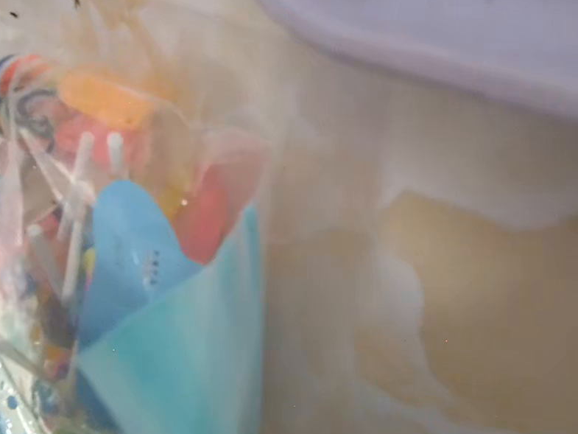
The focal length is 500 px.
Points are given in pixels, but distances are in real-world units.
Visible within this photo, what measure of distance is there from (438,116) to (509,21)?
1.4 cm

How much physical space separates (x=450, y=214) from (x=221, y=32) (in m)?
0.051

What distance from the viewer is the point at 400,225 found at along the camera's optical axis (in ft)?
0.239

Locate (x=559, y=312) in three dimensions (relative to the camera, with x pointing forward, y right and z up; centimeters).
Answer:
(6.0, 3.1, -1.0)

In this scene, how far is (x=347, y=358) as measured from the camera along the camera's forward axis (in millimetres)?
85

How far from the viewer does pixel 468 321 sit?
0.069 metres

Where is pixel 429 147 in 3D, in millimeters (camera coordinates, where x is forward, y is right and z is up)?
(67, 18, 8)

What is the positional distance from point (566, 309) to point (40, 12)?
147mm

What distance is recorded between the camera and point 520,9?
0.054 m

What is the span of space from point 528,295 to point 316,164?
0.035m

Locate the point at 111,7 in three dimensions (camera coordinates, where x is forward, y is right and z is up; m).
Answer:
(0.114, -0.042, 0.046)

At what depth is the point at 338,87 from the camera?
0.075 metres

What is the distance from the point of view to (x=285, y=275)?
0.091 meters

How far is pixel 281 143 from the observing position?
0.085 metres

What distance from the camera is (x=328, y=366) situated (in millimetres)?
88

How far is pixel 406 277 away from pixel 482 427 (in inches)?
0.85

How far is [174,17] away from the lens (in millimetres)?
99
